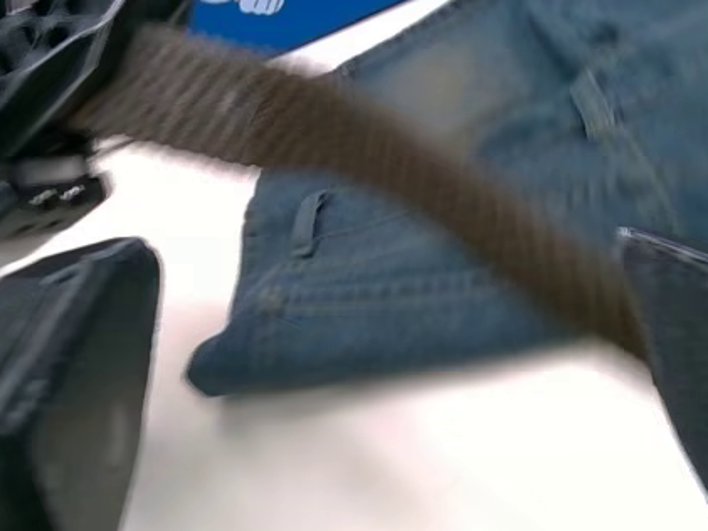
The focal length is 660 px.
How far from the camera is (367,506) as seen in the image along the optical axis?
0.970 ft

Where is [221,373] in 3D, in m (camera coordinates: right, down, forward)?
(-0.078, 0.063, 0.385)

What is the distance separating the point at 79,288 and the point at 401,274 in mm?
283

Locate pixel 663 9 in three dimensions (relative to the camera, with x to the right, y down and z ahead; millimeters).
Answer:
(194, -161, 398)

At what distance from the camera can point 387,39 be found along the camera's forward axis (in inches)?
22.04

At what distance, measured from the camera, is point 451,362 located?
0.313 meters

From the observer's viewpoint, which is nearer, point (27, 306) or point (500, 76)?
point (27, 306)

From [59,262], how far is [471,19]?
19.83 inches

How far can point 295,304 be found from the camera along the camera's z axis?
387 millimetres

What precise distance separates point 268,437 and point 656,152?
248mm

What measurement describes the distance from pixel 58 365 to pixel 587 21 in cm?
44.6

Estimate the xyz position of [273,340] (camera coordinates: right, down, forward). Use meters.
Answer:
(-0.047, 0.042, 0.379)

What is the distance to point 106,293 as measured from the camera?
0.244 feet

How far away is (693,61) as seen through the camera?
13.74 inches

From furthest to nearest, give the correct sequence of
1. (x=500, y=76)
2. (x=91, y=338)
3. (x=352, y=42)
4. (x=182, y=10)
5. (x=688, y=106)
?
(x=352, y=42), (x=500, y=76), (x=688, y=106), (x=182, y=10), (x=91, y=338)

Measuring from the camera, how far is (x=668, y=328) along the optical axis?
8.9cm

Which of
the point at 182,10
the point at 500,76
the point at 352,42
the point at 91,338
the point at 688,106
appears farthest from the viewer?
the point at 352,42

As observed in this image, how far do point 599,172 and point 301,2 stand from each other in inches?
16.25

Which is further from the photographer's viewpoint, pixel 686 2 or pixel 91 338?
pixel 686 2

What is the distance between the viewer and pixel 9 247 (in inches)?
9.62

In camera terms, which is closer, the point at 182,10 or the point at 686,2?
the point at 182,10

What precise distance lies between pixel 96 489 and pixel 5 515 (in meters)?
0.012

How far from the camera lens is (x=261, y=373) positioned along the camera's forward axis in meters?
0.368
